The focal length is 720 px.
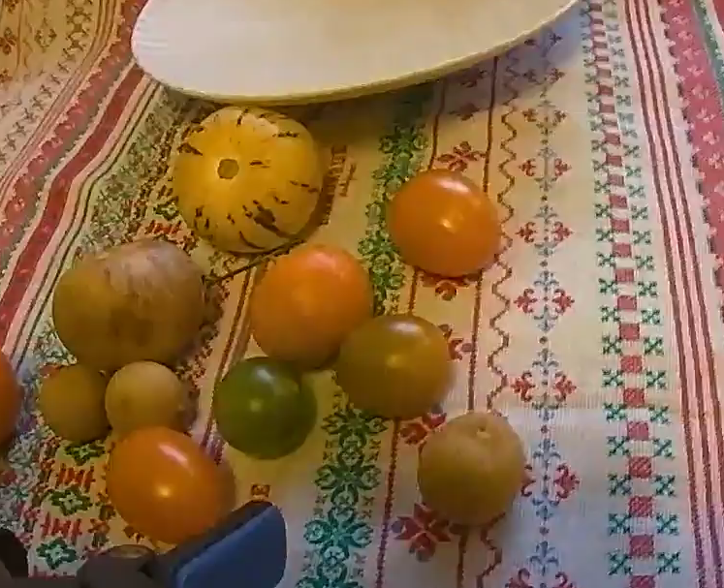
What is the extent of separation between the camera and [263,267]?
25.6cm

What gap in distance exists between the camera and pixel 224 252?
265 mm

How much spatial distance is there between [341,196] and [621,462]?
0.144 metres

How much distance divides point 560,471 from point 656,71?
0.191 meters

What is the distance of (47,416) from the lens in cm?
21.7

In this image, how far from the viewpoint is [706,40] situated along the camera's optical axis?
0.970 ft

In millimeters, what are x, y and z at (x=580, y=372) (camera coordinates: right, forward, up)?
(63, 200, -23)

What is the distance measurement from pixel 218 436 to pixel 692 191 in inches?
7.25

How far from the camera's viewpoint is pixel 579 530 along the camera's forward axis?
0.562 ft

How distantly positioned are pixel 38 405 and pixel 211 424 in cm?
6.2

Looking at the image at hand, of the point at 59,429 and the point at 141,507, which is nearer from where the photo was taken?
the point at 141,507

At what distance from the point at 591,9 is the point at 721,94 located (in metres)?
0.081

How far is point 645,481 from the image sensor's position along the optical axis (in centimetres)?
17.5

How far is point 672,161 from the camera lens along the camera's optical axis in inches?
9.93

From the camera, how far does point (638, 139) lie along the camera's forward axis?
0.845 feet

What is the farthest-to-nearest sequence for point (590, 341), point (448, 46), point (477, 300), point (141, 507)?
point (448, 46)
point (477, 300)
point (590, 341)
point (141, 507)

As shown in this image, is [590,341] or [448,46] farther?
[448,46]

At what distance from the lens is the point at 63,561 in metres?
0.201

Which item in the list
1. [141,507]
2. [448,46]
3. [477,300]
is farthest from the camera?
[448,46]

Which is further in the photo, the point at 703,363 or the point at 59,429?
the point at 59,429

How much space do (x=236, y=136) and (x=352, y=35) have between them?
120 mm

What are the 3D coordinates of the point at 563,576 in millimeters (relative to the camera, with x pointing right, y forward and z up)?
(48, 165, -71)

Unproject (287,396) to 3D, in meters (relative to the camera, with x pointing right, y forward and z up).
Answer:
(-0.021, 0.198, -0.028)
